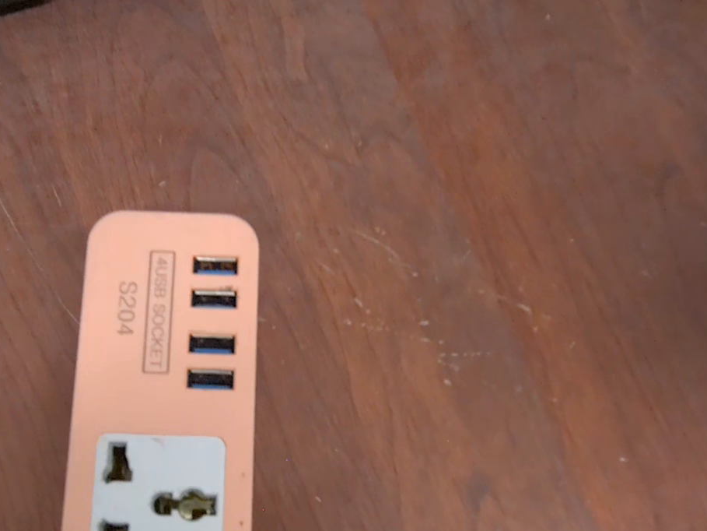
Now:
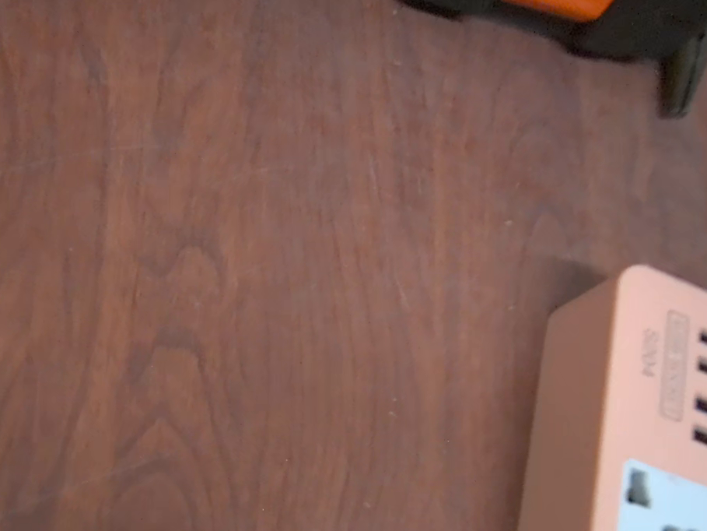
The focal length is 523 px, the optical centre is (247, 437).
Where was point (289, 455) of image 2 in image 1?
out of view
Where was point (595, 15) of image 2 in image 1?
out of view
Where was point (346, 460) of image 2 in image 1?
hidden
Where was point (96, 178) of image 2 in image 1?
out of view
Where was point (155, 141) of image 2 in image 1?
out of view
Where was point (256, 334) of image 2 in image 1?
out of view
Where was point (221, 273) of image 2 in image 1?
out of view
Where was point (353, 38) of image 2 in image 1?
out of view
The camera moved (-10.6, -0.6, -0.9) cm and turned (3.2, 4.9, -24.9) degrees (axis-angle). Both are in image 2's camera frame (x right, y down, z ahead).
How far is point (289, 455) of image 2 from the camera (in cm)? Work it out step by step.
Match in image 1: out of view, so can't triangulate
Depth ≈ 16.1 cm
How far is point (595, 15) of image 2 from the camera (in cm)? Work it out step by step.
Match in image 1: out of view, so can't triangulate
Depth ≈ 19.1 cm
